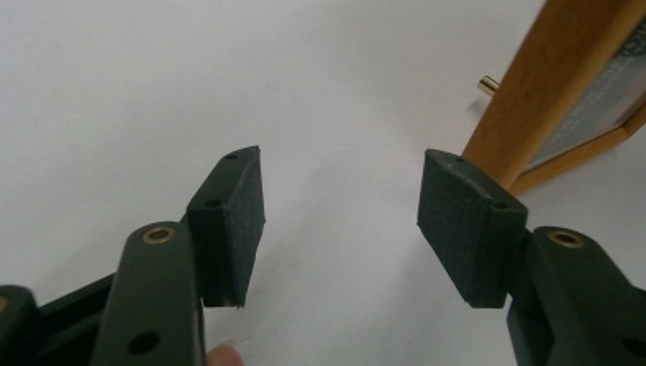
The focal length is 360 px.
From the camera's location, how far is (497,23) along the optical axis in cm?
25.0

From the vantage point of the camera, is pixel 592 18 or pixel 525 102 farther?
pixel 525 102

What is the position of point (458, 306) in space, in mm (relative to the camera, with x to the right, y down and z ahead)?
(53, 49, 140)

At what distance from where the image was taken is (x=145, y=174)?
0.15m

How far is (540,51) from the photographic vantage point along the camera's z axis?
0.11 metres

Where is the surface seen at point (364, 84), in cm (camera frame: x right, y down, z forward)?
(2.3, -5.4, 19.8)

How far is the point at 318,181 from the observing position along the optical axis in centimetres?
15.9

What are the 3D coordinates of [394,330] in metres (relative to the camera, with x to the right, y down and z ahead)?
(0.026, 0.054, 0.131)

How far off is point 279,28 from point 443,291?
168 millimetres

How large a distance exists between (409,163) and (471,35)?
4.84 inches

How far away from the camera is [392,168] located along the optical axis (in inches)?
6.73

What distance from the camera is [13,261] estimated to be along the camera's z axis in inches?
4.73

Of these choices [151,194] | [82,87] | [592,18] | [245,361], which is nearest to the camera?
[592,18]

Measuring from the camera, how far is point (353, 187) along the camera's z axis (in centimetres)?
16.1

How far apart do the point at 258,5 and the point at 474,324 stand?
0.21 metres

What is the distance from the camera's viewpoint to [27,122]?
0.489 feet

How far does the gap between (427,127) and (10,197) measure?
0.18 m

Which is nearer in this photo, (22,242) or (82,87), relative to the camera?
(22,242)

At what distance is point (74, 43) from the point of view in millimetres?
177

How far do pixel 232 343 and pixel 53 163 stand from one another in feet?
0.34

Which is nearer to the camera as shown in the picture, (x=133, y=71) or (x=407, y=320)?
(x=407, y=320)

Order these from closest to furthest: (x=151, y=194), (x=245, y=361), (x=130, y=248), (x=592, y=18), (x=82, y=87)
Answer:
(x=130, y=248) → (x=592, y=18) → (x=245, y=361) → (x=151, y=194) → (x=82, y=87)

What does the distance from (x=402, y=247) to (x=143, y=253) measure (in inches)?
4.20
